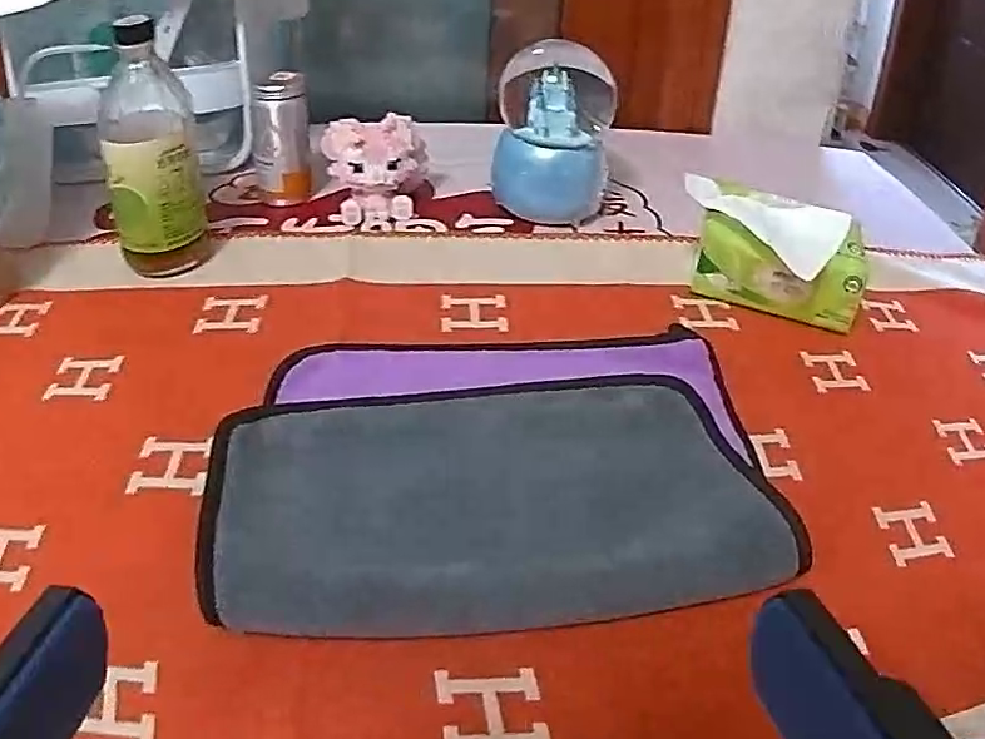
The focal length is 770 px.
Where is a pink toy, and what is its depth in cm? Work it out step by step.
Location: (379, 163)
Opposite edges: (371, 124), (382, 227)
Span in pixels = √((382 − 371)² + (227 − 124)²) = 104 px
True span ≈ 8.8 cm
Distance = focal length × true span ÷ span in pixels = 770 × 8.8 ÷ 104 = 65.2 cm
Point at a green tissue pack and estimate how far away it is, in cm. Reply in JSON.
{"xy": [770, 254], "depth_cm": 51.0}
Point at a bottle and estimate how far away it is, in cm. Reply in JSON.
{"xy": [143, 107], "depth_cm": 49.7}
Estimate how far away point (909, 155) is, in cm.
282.5
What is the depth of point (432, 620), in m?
0.339
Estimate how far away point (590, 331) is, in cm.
52.9
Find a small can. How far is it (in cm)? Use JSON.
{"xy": [282, 140], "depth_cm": 63.5}
